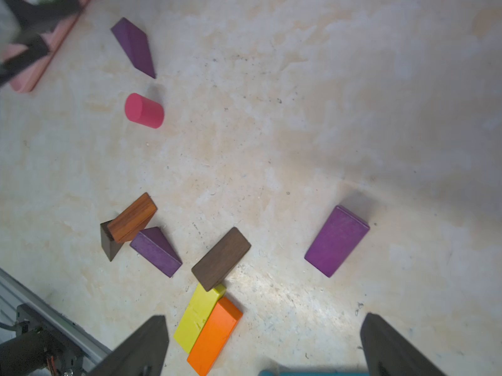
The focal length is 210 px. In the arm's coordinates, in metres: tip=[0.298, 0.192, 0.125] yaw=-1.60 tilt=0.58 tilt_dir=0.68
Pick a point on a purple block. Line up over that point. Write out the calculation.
Purple block: pixel (336, 241)
Where the gripper would land: (313, 255)
Offset right in the picture ≈ 0.021 m
Offset up in the picture ≈ 0.016 m
Picture right, in the arm's axes = (cos(yaw), sin(yaw)) = (cos(-1.60), sin(-1.60)) = (-0.029, -1.000)
Picture up, in the arm's axes = (-sin(yaw), cos(yaw)) = (1.000, -0.029)
Move = offset right × picture right + offset up × picture up = 0.021 × (-0.029, -1.000) + 0.016 × (1.000, -0.029) = (0.015, -0.021) m
New position = tip + move = (0.298, 0.192) + (0.015, -0.021) = (0.313, 0.171) m
Distance to move = √(0.015² + (-0.021)²) = 0.026 m
Already lined up (within 0.02 m)? 0.026 ≥ 0.02, so no
